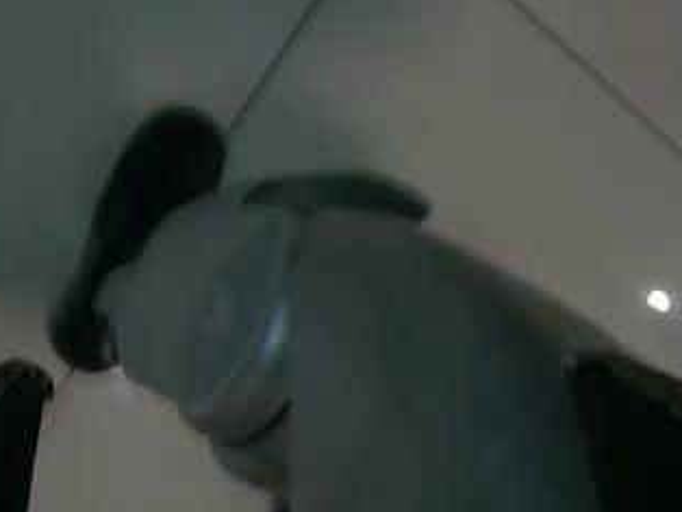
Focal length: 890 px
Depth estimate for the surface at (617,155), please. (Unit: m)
Close to 0.692 metres.
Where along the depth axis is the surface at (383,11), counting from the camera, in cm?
Somewhere near 60.8 centimetres.
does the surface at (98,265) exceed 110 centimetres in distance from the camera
no
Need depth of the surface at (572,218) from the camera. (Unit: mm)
That's 698 millimetres.
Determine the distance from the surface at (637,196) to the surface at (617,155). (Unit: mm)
approx 40 millimetres
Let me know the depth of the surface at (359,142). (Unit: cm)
Somewhere near 61.6 centimetres.
